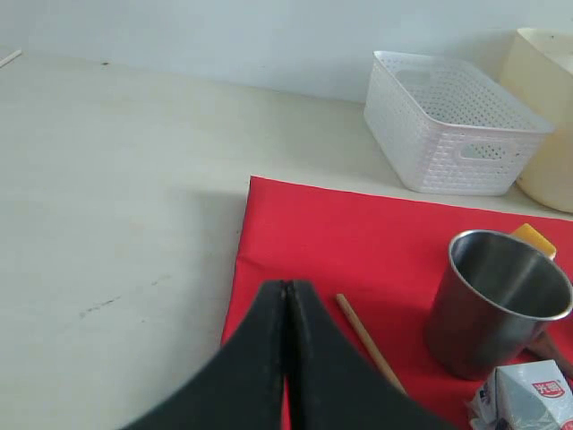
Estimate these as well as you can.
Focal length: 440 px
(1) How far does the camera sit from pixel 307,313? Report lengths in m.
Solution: 0.096 m
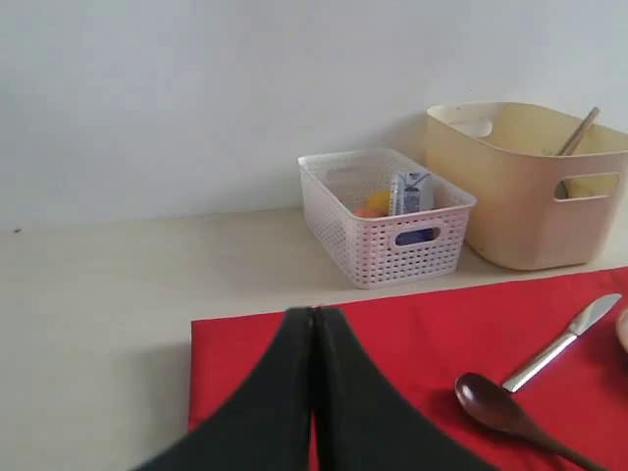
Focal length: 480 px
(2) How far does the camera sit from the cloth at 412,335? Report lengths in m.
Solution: 0.434 m
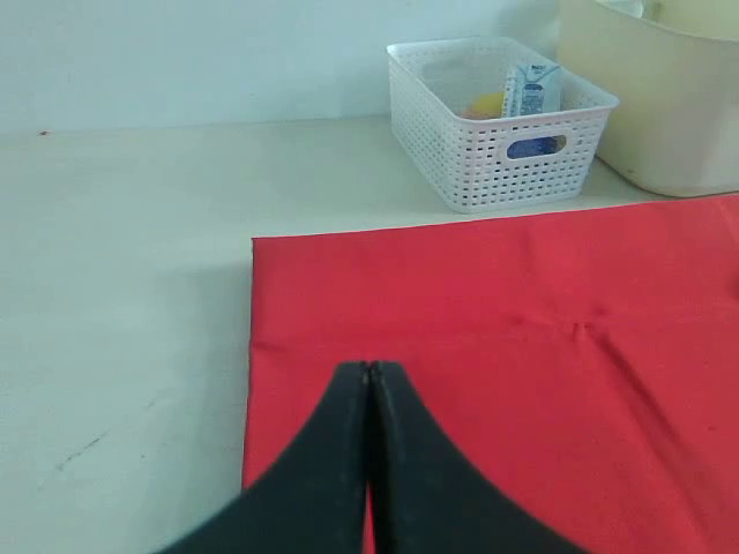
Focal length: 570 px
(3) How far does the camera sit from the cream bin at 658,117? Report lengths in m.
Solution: 0.479 m
